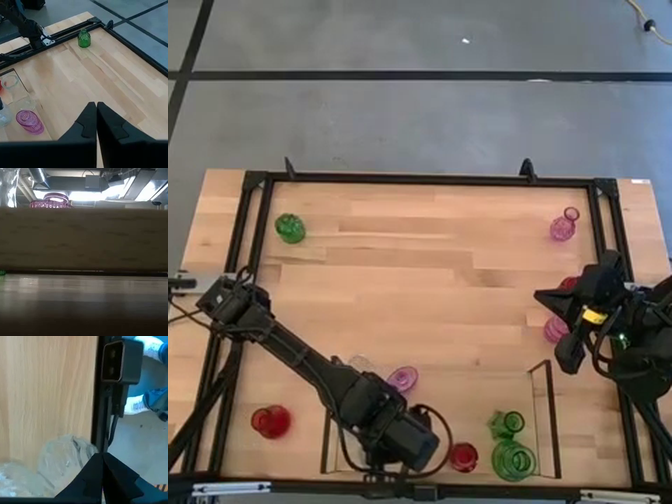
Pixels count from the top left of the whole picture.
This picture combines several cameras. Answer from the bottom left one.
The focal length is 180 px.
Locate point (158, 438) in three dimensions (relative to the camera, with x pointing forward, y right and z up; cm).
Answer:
(130.3, 52.7, -13.2)

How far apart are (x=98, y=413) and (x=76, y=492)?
193mm

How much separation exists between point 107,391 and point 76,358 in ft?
0.243

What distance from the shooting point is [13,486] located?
0.181 metres

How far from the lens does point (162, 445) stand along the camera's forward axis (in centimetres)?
133.4

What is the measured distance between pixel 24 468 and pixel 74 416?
0.076m

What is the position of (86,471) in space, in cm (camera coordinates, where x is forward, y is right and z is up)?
(7.7, 0.1, -2.2)

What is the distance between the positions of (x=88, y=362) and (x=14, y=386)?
7.7 centimetres

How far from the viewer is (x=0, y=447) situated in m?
0.180

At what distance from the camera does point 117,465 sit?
0.280ft

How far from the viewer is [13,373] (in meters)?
0.170

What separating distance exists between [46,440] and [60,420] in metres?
0.027

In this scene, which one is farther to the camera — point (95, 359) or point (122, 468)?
point (95, 359)

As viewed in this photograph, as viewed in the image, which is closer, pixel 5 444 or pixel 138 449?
pixel 5 444

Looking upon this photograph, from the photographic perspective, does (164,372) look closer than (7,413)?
No

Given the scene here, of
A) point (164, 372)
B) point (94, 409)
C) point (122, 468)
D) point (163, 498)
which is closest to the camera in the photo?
point (163, 498)

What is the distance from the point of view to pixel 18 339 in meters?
0.166

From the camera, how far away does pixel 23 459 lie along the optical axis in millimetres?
189

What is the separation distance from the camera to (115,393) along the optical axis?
220 millimetres

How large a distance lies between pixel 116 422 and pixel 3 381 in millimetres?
136

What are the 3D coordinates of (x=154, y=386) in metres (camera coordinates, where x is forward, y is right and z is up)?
(1.182, 0.451, 0.211)

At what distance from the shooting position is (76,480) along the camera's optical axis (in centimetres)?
6.9

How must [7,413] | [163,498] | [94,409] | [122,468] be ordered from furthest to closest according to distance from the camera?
1. [94,409]
2. [7,413]
3. [122,468]
4. [163,498]
